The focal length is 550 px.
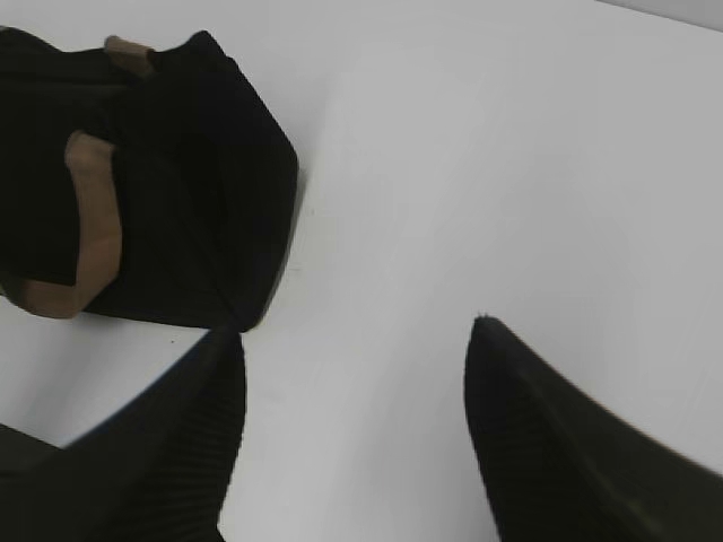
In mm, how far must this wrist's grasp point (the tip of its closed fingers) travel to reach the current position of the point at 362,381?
323

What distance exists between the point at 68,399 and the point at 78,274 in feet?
0.417

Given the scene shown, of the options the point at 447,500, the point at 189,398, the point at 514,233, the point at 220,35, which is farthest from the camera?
the point at 220,35

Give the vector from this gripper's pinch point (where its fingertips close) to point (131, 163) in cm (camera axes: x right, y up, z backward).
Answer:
(-12.9, 7.4, -19.0)

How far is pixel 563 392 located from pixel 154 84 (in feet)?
0.975

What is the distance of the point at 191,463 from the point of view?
84 millimetres

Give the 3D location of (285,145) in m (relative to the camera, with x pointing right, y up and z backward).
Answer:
(-0.065, 0.088, -0.460)

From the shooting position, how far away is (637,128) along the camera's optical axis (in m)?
0.509

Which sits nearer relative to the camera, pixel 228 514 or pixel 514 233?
pixel 228 514

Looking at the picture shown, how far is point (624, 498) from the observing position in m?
0.062

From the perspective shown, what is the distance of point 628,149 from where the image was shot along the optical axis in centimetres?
50.1

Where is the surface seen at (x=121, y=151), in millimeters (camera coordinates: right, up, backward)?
(-134, 55, -308)

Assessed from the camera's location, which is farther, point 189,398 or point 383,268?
point 383,268

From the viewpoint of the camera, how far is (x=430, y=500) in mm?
400

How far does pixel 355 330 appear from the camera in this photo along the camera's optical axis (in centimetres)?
45.0

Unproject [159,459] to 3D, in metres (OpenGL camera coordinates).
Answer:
(-0.026, -0.027, -0.071)

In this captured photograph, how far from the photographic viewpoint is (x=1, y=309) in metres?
0.471

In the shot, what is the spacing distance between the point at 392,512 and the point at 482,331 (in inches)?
13.14

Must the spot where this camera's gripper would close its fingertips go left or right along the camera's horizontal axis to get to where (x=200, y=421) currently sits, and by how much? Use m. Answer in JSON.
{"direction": "left", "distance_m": 0.025}

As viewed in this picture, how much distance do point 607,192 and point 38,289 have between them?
1.515ft

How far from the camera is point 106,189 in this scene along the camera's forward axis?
321 mm

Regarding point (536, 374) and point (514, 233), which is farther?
point (514, 233)

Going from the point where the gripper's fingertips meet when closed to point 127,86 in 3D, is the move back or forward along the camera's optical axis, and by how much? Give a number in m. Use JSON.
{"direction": "forward", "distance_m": 0.194}

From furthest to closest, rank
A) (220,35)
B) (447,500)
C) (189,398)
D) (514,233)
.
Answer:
(220,35) → (514,233) → (447,500) → (189,398)

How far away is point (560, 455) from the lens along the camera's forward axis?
74mm

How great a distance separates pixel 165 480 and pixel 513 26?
1.895 ft

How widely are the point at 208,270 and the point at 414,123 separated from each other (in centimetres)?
25.1
